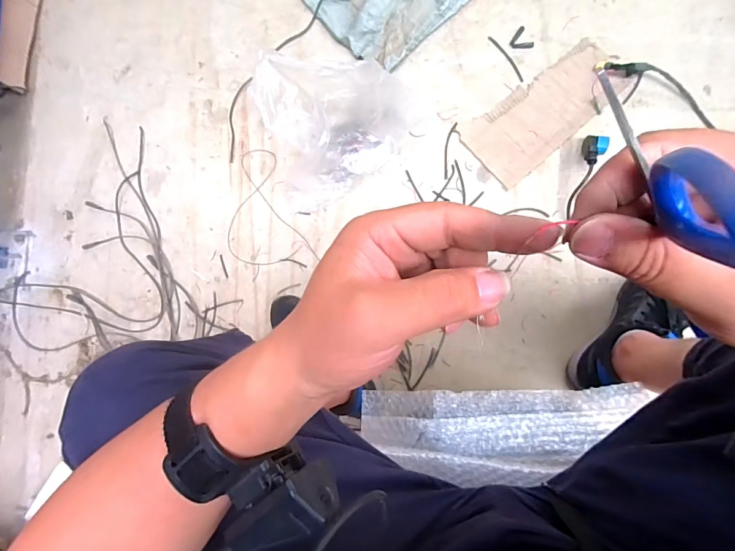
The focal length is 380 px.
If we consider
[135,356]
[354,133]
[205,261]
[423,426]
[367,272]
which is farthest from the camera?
[205,261]

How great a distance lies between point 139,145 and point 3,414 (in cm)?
70.0

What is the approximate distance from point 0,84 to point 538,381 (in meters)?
1.31

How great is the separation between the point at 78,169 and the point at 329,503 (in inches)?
39.81

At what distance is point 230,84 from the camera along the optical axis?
0.84 metres

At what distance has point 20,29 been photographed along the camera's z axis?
89.4 centimetres

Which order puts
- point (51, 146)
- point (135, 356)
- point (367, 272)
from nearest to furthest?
1. point (367, 272)
2. point (135, 356)
3. point (51, 146)

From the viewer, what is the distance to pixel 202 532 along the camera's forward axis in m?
0.23

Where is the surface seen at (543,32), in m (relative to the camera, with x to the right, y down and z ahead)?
(0.341, -0.470, 0.743)

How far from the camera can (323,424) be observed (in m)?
0.39

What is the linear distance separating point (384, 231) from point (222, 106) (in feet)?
2.69

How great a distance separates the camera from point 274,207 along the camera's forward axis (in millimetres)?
790

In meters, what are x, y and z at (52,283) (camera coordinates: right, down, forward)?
(-0.725, 0.018, 0.884)

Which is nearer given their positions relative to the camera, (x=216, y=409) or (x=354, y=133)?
(x=216, y=409)

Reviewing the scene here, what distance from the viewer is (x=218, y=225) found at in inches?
32.48

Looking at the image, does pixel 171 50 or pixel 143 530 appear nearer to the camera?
pixel 143 530

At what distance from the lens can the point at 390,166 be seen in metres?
0.76

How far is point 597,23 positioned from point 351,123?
1.656 ft

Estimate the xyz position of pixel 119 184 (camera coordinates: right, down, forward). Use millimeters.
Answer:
(-557, -203, 861)

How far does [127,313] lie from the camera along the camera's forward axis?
84.6cm

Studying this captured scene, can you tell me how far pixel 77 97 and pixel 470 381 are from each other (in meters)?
1.08

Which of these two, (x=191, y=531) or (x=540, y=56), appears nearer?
(x=191, y=531)

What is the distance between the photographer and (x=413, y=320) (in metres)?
0.15
